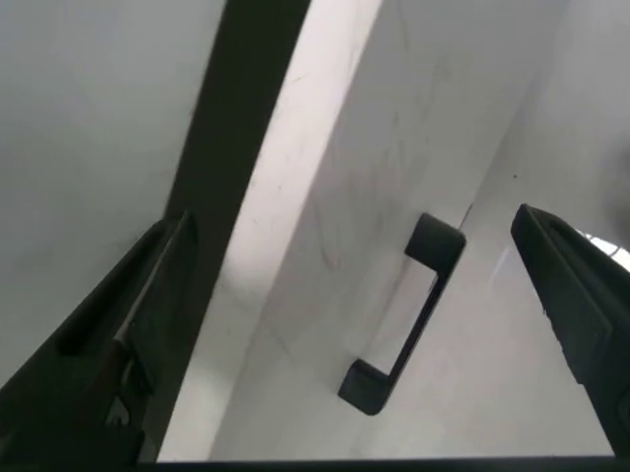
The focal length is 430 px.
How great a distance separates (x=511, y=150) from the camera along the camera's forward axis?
552mm

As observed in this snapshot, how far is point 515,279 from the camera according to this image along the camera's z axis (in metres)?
0.550

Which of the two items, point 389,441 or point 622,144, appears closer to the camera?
point 622,144

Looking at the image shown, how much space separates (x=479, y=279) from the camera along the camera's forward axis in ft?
1.879

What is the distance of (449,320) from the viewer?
1.946 feet

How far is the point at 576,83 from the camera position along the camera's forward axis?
0.510 metres

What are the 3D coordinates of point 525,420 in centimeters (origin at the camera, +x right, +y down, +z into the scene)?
(27.4, 24.0, 54.6)

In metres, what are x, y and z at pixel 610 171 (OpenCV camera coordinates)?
(0.349, -0.077, 0.495)

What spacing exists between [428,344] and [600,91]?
0.387 m

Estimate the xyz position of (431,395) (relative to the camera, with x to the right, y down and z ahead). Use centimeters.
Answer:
(16.7, 22.9, 60.8)

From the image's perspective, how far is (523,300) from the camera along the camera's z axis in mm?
545

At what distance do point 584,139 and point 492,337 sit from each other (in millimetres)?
273

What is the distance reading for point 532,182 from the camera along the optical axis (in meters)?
0.537

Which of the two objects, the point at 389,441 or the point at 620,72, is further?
the point at 389,441

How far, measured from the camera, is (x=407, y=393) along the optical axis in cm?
62.6

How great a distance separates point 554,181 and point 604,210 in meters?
0.065

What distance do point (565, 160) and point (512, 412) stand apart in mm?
330

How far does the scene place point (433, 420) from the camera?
0.607 metres

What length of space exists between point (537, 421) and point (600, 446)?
0.073m

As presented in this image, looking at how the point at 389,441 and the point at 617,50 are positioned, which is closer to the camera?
the point at 617,50
